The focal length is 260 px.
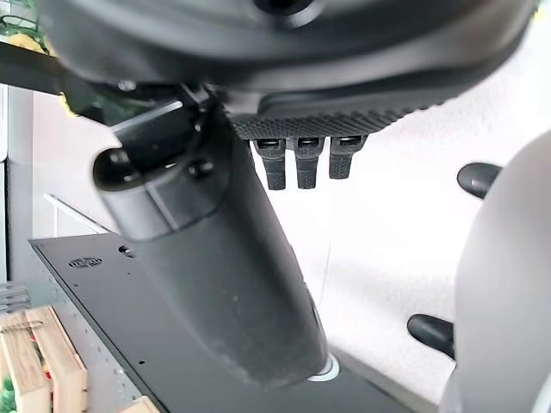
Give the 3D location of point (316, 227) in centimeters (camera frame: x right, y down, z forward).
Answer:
(11.5, 3.8, 68.8)

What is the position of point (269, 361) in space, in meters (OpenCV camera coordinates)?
(-0.001, 0.044, 0.076)

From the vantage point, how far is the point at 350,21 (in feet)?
0.130

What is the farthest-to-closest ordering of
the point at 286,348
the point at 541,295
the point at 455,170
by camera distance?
the point at 455,170
the point at 541,295
the point at 286,348

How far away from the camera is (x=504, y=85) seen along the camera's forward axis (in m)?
0.452

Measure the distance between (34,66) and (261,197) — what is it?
1.105ft

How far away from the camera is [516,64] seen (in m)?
0.438

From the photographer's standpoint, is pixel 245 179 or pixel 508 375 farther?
pixel 508 375

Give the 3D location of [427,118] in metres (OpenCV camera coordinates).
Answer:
(0.314, -0.193, 0.530)

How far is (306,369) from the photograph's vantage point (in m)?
0.087

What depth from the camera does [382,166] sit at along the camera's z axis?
58.5cm

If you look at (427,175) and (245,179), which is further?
(427,175)

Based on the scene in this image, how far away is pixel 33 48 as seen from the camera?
0.266 meters

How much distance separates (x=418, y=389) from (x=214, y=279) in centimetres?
67.9

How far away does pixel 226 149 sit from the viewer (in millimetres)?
56

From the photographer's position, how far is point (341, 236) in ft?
2.119

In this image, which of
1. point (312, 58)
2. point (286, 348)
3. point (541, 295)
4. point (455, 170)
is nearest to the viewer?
point (312, 58)

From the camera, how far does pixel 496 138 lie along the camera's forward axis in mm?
465

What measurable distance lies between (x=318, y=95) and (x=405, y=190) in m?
0.576

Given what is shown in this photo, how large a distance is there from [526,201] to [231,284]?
0.158 metres

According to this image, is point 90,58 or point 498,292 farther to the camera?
point 498,292

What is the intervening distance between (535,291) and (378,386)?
1.962ft

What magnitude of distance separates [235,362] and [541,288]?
13.9cm
